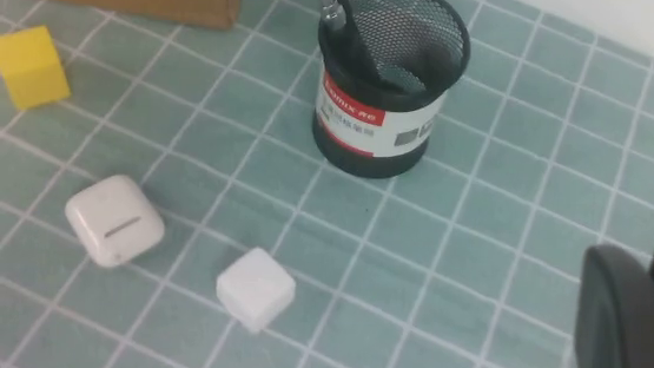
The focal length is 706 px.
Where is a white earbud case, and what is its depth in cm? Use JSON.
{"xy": [114, 219], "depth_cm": 44.8}
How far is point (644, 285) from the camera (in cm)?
10.0
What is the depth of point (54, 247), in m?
0.462
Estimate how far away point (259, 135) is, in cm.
55.2
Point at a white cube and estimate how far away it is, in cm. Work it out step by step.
Pixel: (256, 287)
Endpoints: (230, 314), (280, 264)
Apparent size = sqrt((280 - 230)^2 + (314 - 264)^2) = 71 px
Actual size ≈ 4.4 cm
Distance from the camera = focal length * actual size / apparent size = 706 * 4.4 / 71 = 43.8 cm
